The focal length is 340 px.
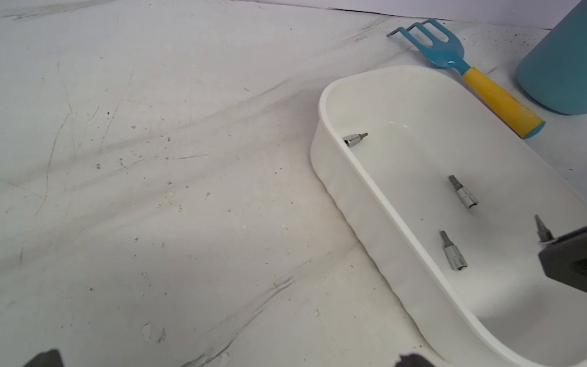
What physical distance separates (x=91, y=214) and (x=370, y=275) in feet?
0.76

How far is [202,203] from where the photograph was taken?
0.29 metres

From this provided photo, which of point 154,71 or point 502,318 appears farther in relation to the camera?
point 154,71

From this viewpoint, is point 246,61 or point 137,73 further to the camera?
point 246,61

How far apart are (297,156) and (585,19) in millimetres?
365

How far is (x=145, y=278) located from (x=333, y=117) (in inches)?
8.67

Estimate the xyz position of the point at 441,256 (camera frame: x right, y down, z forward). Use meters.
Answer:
(0.123, 0.059, 0.323)

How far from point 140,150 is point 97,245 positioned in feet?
0.31

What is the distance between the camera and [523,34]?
620mm

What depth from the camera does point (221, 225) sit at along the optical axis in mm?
282

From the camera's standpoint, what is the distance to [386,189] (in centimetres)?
35.0

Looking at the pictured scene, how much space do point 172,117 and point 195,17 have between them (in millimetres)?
176

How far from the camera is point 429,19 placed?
53.6 centimetres

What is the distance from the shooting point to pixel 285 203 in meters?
0.31

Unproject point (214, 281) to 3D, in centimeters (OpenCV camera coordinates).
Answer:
(-6.1, 7.0, 25.5)

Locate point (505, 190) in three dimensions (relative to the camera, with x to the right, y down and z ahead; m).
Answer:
(0.187, 0.006, 0.352)

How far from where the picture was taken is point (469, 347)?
0.23 m

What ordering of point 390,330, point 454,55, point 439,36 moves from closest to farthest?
1. point 390,330
2. point 454,55
3. point 439,36

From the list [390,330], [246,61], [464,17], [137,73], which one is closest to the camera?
[390,330]

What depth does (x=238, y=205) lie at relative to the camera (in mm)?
297

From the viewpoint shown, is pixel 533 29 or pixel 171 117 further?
pixel 533 29

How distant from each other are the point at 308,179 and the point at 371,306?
0.12m

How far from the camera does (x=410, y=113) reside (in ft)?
1.29
